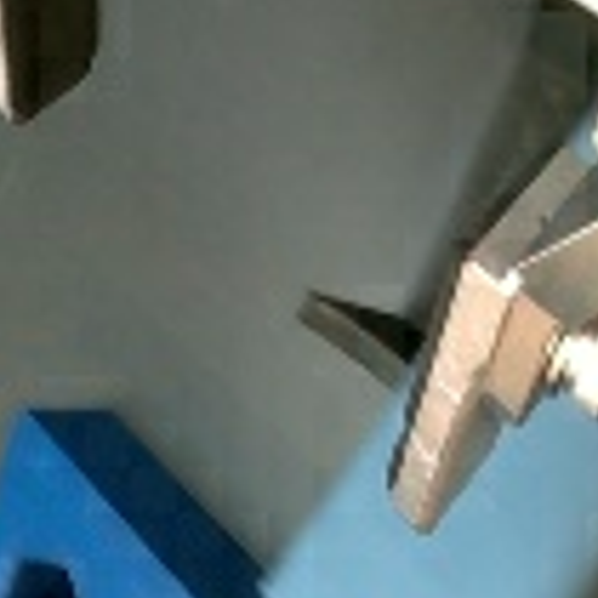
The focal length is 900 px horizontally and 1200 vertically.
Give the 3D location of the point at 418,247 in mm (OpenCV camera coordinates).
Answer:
(38, -12, 303)

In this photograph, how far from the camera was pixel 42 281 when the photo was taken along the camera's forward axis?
1.226ft

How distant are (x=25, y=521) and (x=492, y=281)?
0.238 metres

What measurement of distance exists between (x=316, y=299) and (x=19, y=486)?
0.136 meters

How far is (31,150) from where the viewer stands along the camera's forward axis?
381 millimetres

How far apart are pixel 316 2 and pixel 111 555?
0.525 feet

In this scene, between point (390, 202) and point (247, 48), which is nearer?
point (390, 202)

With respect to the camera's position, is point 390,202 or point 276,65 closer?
point 390,202

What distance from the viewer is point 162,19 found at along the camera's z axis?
35.4 cm

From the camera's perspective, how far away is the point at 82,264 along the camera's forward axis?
0.364 meters

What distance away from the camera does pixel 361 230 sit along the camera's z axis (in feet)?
1.022

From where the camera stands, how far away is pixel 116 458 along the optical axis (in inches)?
12.70

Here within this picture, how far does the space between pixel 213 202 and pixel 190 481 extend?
79 mm

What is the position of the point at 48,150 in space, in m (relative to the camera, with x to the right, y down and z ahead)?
(-0.107, -0.048, 0.377)

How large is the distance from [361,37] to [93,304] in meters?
0.131

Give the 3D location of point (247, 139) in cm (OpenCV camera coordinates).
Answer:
(-2.0, -4.3, 33.4)

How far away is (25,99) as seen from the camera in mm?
164

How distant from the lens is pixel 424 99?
306 millimetres

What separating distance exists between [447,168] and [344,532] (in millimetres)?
127

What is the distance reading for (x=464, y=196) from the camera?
29.4 centimetres
